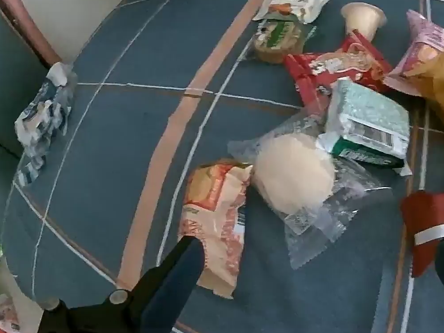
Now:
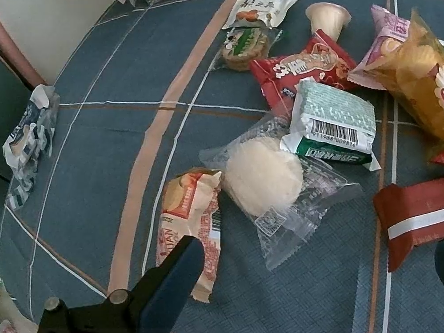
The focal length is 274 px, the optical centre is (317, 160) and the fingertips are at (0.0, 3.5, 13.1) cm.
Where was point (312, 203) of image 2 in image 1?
[343, 204]
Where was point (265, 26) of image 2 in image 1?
[298, 20]
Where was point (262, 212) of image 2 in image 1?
[294, 210]
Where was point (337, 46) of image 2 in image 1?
[373, 48]
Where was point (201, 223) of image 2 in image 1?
[227, 216]
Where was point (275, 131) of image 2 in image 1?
[311, 129]
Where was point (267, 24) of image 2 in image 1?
[301, 19]
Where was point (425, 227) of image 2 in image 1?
out of view
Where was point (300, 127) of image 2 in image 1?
[338, 127]
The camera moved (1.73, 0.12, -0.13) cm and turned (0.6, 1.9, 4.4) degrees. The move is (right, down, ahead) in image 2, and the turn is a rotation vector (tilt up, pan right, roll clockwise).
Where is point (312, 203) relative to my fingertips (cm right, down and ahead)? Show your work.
Match in image 1: (343, 204)
Lens distortion: small
With the camera's turn undone = (343, 204) rotated by (-0.6, -1.9, -4.4) degrees = (337, 205)
Disparity in x = 337 - 312 = 25 px
Pixels from centre = 337 - 317 = 20 px
Depth = (focal length * move right - pixels from centre * move ahead) / disparity = (274 * 1.73 - 20 * (-0.13)) / 25 = (474.02 - (-2.6)) / 25 = 476.62 / 25 = 19.1 cm
Right of the camera = (x - centre x) * depth / focal length = (312 - 317) * 19.1 / 274 = -0.3 cm
Down from the camera = (y - centre y) * depth / focal length = (203 - 160) * 19.1 / 274 = 3.0 cm
From the fingertips = (right, down, depth) - fingertips = (-0.3, 3.0, 19.1) - (0.0, 3.5, 13.1) = (-0.3, -0.5, 6.0) cm
If I closed now, would that point be between the fingertips? no
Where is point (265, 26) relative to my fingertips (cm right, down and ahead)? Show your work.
Match in image 1: (298, 20)
Lens distortion: too large to triangulate
Estimated depth: about 29.1 cm
Right of the camera: about -6.2 cm
Down from the camera: about -15.8 cm
From the fingertips = (right, down, depth) - fingertips = (-6.2, -15.8, 29.1) - (0.0, 3.5, 13.1) = (-6.2, -19.3, 16.0) cm
If I closed now, would that point be between the fingertips? no
